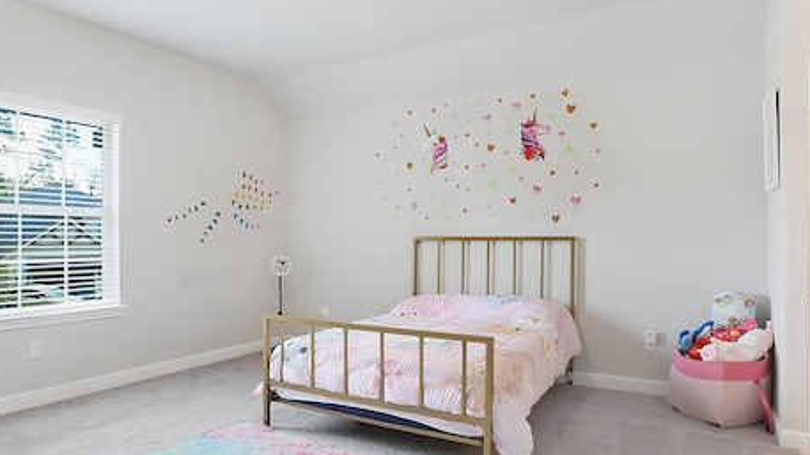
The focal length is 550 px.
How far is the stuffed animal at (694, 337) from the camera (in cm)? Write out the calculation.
Opposite edges: (699, 325), (699, 359)
Real size ≈ 21.8 cm
Size in pixels = 359 - 325 = 34 px
Depth = focal length × real size / size in pixels = 550 × 21.8 / 34 = 352.6 cm
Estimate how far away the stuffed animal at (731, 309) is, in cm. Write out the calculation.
Opposite edges: (710, 309), (757, 309)
Real size ≈ 28.7 cm
Size in pixels = 757 - 710 = 47 px
Depth = focal length × real size / size in pixels = 550 × 28.7 / 47 = 335.9 cm
